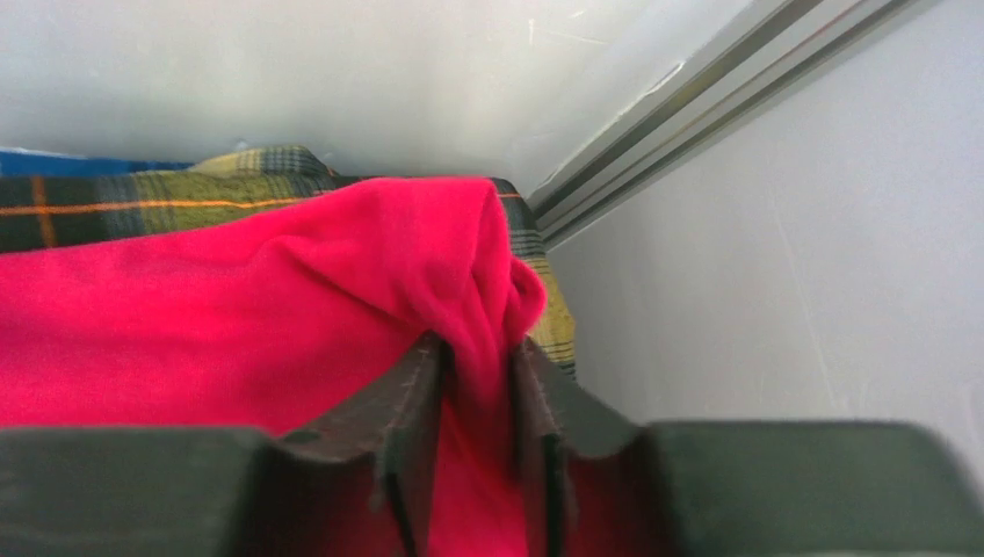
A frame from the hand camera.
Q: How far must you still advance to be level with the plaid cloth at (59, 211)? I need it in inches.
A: 1.6 in ahead.
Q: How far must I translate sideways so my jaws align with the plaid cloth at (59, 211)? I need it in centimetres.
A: Approximately 13.7 cm left.
